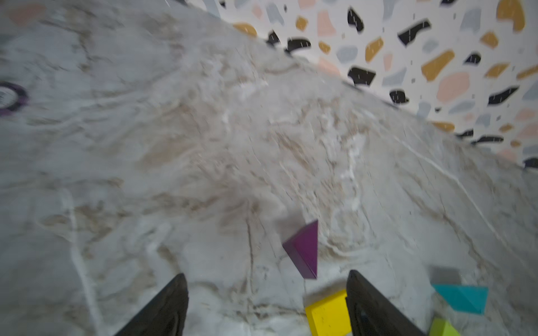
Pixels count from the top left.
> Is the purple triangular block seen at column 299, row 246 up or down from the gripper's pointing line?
down
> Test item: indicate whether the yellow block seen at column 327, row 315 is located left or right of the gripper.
right
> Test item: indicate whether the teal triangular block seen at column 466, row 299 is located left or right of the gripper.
right
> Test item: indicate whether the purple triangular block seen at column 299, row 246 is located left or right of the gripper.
right
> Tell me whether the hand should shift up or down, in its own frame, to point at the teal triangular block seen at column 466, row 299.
down
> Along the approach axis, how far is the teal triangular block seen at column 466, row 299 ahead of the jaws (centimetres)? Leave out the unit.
7.6
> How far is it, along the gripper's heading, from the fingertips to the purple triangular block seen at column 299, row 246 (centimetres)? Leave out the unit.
7.8
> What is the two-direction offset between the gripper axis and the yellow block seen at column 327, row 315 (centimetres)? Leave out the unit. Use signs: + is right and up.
(6.2, -11.5)
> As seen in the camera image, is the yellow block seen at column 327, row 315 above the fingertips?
no
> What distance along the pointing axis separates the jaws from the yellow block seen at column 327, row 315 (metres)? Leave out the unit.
0.046
